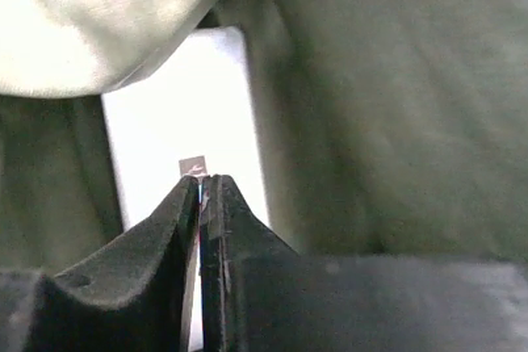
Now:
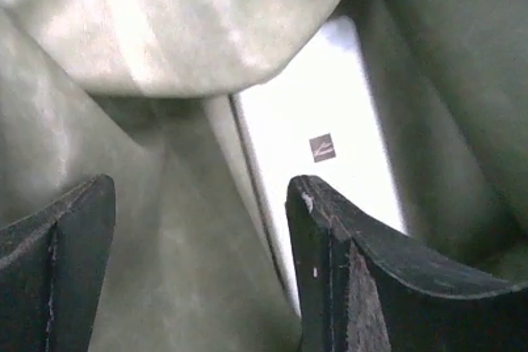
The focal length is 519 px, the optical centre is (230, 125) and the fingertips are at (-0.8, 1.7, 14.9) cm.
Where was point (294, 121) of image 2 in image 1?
[165, 136]
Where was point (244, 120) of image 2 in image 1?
[108, 128]
